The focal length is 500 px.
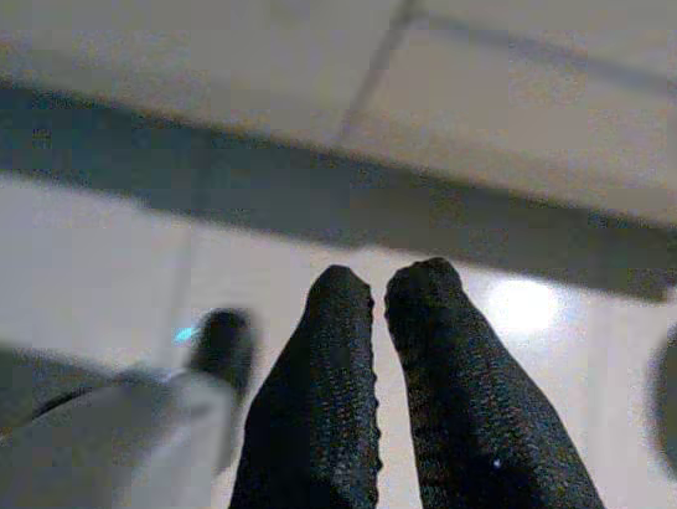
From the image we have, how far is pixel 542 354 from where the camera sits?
2.193 feet

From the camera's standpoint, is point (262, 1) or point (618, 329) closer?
point (262, 1)

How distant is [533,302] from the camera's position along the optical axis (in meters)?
0.675

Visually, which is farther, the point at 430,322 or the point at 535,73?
the point at 535,73

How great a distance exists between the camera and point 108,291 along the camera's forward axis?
1.972 feet

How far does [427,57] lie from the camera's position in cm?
37.3

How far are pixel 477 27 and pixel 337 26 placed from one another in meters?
0.098

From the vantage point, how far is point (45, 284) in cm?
59.3

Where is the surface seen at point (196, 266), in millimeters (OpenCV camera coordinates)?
(-173, 14, 615)

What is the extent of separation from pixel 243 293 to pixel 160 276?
101 mm

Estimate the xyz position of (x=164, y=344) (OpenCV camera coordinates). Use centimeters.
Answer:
(-20.7, 10.7, 60.3)

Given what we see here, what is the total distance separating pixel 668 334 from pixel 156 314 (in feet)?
2.250

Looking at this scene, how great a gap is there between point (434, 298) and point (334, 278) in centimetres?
1.9

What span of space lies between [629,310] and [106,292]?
2.250 feet

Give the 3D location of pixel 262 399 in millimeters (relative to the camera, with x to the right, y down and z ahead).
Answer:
(-10, 19, 67)

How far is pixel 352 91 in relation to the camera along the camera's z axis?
0.446 meters

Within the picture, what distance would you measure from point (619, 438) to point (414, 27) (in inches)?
24.25

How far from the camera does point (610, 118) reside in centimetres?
40.8

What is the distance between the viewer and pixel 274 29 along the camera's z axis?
373mm

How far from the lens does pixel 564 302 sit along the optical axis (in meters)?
0.680

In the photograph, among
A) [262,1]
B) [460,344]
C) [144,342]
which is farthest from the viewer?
[144,342]

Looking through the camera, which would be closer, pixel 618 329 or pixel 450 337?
pixel 450 337

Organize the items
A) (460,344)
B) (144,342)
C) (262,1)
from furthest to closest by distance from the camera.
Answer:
(144,342), (262,1), (460,344)
